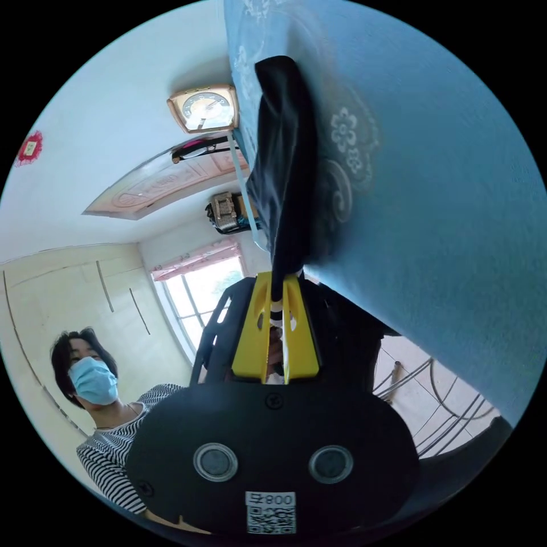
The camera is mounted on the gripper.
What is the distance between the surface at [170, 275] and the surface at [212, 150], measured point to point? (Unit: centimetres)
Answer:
303.2 centimetres
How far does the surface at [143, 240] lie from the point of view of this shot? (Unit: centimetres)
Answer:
291.9 centimetres
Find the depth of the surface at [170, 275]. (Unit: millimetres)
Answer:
3184 millimetres
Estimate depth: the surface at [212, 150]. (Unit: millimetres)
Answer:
1023 millimetres
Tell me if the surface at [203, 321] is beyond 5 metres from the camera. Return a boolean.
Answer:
false
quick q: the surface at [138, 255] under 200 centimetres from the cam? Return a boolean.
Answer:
false
